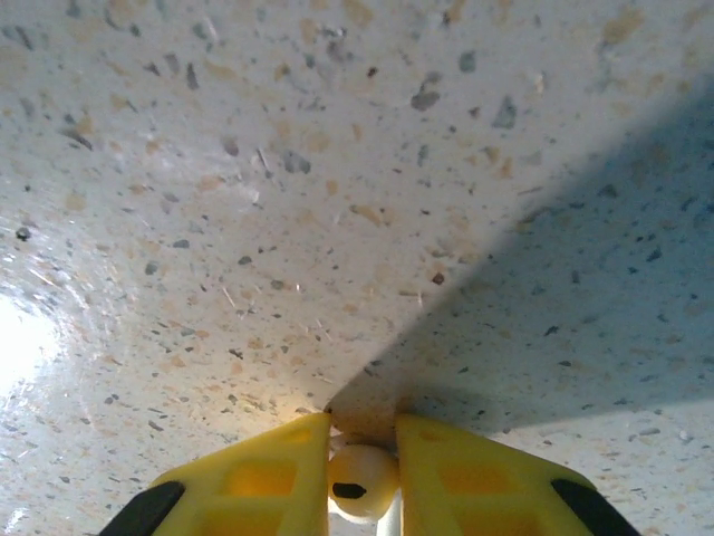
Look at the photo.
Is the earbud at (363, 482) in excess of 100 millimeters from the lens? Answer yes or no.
no
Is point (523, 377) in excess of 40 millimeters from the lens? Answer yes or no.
yes
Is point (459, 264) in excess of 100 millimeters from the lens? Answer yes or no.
no
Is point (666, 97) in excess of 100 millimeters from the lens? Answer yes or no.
no
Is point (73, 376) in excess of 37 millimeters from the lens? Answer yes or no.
yes
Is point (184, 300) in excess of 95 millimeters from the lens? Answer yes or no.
no
